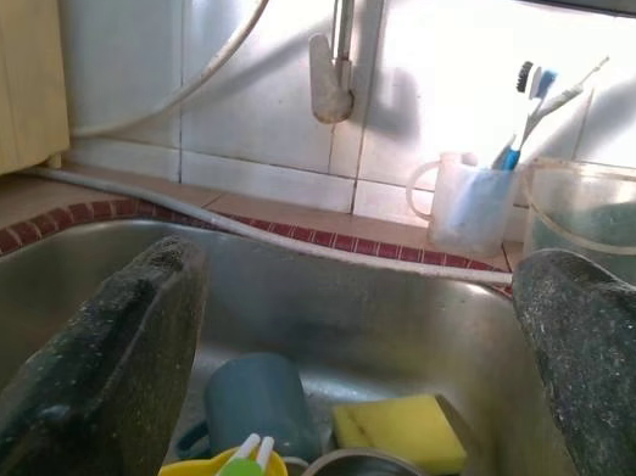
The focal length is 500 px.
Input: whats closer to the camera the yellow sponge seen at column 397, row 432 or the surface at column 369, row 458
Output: The surface at column 369, row 458
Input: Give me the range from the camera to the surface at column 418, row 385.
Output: 43.7 cm
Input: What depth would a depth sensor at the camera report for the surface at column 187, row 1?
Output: 46.1 cm
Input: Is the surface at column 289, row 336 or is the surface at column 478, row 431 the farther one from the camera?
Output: The surface at column 289, row 336
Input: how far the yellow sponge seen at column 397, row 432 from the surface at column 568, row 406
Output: 34.3 cm
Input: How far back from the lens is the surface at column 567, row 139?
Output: 43.2 cm
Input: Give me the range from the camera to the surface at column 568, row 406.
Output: 8.1 cm
